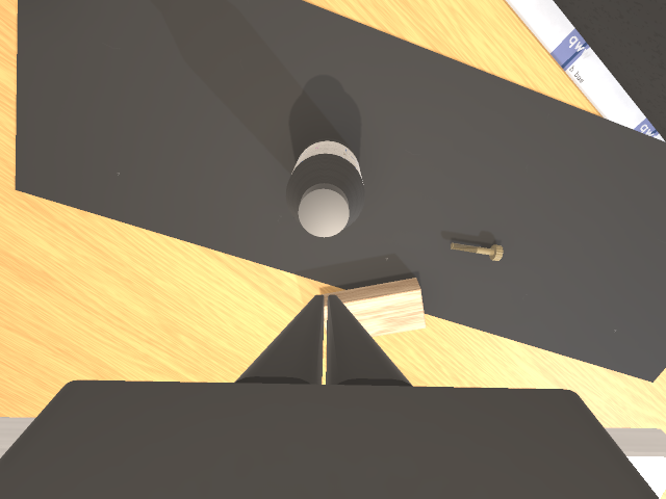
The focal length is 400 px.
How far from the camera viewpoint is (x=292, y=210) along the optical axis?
0.863 ft

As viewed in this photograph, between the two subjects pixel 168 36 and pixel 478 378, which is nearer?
pixel 168 36

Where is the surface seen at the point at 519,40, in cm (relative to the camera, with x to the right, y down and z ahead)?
(14.2, -15.9, 30.0)

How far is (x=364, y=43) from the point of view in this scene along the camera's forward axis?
301 millimetres

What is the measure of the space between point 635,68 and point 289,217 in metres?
0.964

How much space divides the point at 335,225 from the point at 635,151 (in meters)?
0.277

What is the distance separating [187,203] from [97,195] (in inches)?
3.15

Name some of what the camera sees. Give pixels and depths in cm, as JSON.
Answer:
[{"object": "bottle", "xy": [326, 188], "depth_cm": 22.8}, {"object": "block", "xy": [384, 307], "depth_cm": 36.7}, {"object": "bolt", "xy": [491, 252], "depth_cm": 35.9}]

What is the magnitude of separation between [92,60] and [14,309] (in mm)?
266

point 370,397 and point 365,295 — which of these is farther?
point 365,295

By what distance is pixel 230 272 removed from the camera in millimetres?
383

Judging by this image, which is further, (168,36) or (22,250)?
(22,250)

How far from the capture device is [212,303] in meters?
0.397

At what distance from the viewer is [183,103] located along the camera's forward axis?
0.320 m

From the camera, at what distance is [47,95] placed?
31.8cm

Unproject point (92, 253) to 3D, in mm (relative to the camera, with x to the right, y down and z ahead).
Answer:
(-229, 3, 376)

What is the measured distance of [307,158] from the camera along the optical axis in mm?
265

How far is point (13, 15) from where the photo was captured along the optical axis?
29.7 cm
